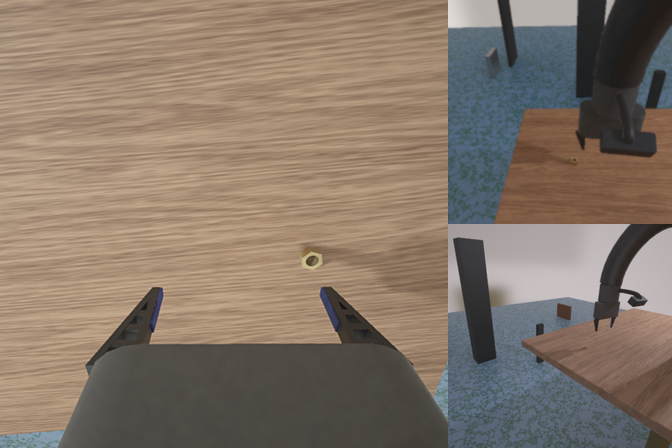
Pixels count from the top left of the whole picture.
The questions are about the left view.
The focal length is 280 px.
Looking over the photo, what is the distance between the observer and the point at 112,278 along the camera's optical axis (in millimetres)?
242

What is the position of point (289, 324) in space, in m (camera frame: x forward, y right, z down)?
(0.273, 0.064, 0.097)

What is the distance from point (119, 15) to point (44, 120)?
80mm

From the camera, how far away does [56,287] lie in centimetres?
24.4

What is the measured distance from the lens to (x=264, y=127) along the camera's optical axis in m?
0.189

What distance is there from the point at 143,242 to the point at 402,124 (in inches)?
8.06

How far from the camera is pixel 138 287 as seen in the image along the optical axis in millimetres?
247

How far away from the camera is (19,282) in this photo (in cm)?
24.1

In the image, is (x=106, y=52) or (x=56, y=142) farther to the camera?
(x=56, y=142)

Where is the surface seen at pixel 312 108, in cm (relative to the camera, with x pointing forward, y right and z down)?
(18.4, 5.7, -7.5)

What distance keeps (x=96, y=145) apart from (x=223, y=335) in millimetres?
203

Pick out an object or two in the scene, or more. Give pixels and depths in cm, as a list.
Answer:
- nut [312, 261]: 23.6 cm

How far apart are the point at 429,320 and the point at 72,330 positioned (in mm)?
344

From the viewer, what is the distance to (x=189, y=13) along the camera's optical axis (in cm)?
15.9

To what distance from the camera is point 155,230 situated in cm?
22.2

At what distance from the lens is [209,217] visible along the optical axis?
21.8cm
